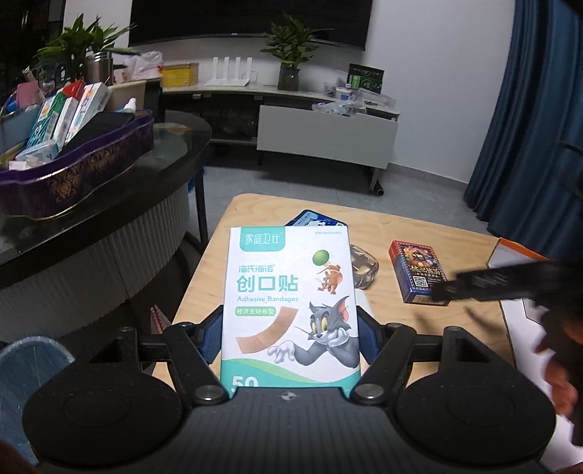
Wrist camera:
### distance camera the spot at (435, 115)
About 1353mm from the camera.

### What depth does the camera see the spot at (259, 384) at?
Around 115mm.

### Which is the closer of the two, the spot at (208, 112) or the spot at (348, 351)?
The spot at (348, 351) is closer to the camera.

### Can you tell how far the spot at (471, 112) is from the camera?
1272mm or so.

### Is it more than 200mm from the camera to the spot at (228, 227)? Answer yes or no.
yes

